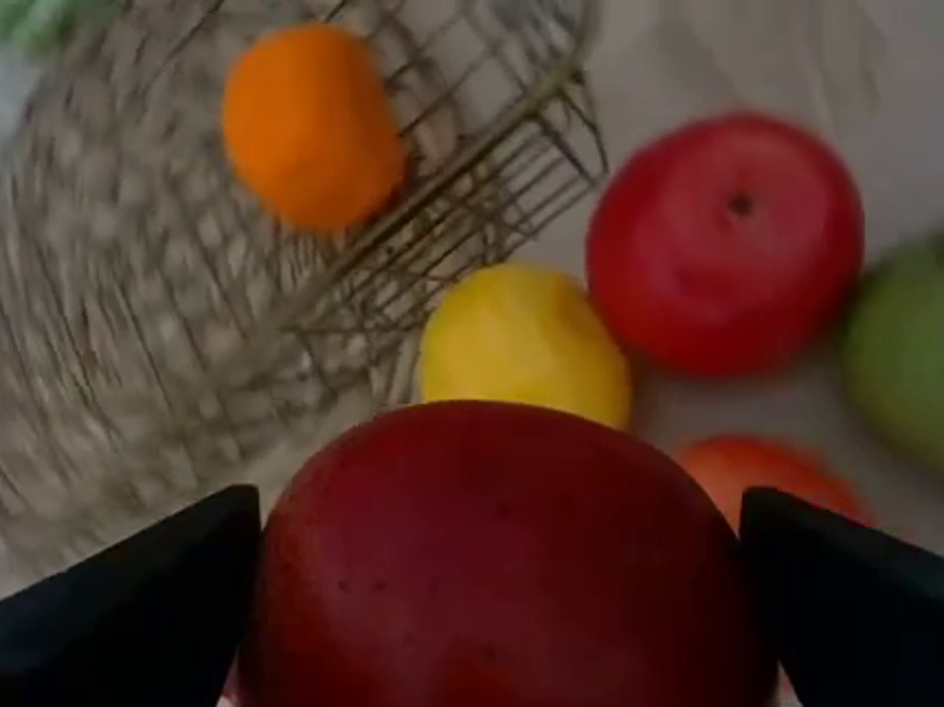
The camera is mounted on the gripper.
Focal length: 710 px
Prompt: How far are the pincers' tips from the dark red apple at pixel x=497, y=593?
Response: Approx. 0.9 in

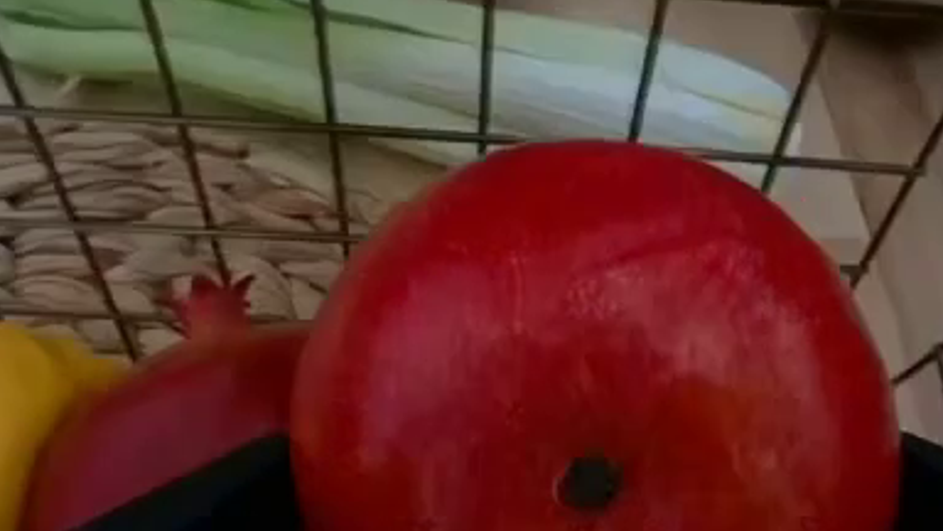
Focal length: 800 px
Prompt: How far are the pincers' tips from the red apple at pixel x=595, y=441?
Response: Approx. 1.3 in

